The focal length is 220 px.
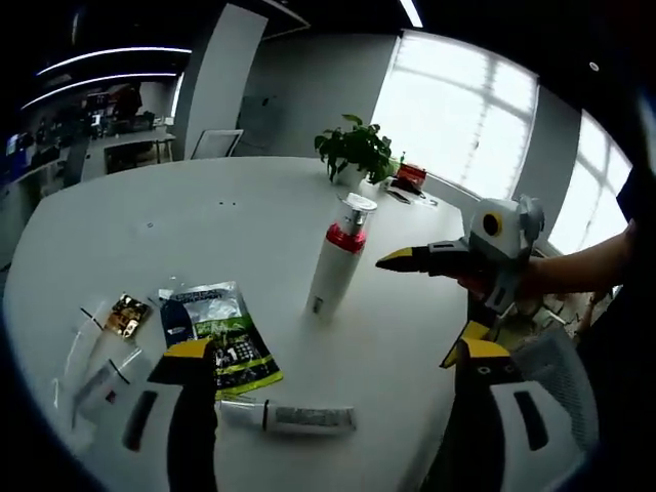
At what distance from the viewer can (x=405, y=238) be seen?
0.624m

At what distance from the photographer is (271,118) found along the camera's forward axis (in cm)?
279.3

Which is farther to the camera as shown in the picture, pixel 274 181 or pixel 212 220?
pixel 274 181

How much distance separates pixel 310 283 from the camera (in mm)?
341

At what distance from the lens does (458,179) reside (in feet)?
6.523

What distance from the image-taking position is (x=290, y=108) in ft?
8.531

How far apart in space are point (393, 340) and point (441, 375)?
0.301 feet

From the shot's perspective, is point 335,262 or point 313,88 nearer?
point 335,262

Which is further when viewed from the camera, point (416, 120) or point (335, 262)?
point (416, 120)

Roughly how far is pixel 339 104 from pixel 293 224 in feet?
8.179

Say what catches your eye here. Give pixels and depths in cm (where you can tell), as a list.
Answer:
- white pump bottle (336, 261): 22.9 cm
- potted plant (355, 151): 86.3 cm
- white tube (286, 415): 13.7 cm
- small gold packet (127, 315)

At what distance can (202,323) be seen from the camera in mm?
212

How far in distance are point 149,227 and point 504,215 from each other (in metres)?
0.578

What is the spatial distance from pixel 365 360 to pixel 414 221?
676 mm

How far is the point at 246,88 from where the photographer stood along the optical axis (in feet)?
9.248

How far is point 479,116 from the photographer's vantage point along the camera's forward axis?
1.607m

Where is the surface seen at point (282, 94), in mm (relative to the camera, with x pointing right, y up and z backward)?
(-740, 2230, -2586)

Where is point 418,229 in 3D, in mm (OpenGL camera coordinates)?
(315, 59, -746)
